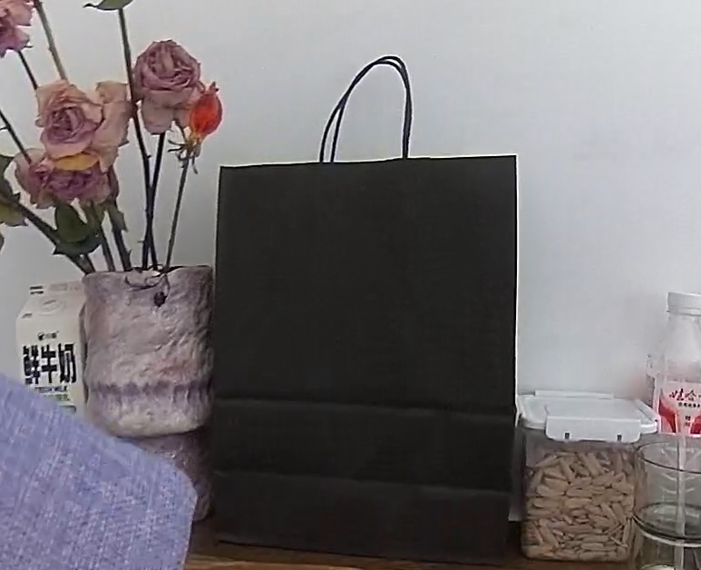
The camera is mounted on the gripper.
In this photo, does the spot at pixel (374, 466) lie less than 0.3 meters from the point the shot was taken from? no
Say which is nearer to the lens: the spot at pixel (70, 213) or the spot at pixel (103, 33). spot at pixel (70, 213)
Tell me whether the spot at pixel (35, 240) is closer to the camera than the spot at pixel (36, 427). no
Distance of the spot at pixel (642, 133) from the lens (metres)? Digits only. 0.594
